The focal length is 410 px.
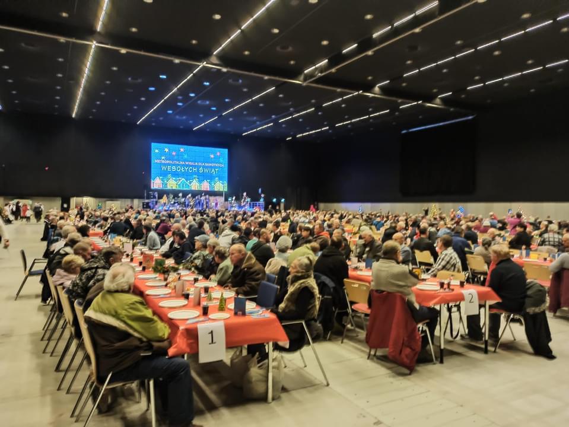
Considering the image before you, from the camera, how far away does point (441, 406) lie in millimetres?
3254

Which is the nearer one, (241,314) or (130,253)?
(241,314)

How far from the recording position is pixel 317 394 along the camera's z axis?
11.3ft

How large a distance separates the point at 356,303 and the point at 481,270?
2.84m

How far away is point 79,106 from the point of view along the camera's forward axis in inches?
792

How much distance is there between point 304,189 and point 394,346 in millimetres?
26529

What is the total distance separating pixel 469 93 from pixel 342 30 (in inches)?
326

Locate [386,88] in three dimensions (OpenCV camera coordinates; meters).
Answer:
(3.95, -4.84, 15.96)

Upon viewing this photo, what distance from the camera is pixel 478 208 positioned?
62.8 feet

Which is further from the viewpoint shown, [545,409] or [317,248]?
[317,248]

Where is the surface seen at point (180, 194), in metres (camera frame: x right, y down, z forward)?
(-6.41, -1.15, 25.45)

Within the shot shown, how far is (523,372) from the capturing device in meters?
3.96

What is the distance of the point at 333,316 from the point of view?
477 centimetres

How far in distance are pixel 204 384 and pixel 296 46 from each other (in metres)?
10.3

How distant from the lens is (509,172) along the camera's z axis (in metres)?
17.9

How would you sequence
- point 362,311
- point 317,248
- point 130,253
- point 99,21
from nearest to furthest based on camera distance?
point 362,311 → point 317,248 → point 130,253 → point 99,21

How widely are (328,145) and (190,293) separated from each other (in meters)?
27.0

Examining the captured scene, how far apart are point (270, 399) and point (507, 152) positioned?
18.2 m

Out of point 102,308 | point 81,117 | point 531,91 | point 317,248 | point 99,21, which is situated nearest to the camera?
point 102,308

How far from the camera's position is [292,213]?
67.6ft

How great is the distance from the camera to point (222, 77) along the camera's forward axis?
14.6m

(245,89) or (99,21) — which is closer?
(99,21)

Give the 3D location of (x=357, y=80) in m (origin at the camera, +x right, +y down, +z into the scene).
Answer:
(2.66, -4.83, 15.02)
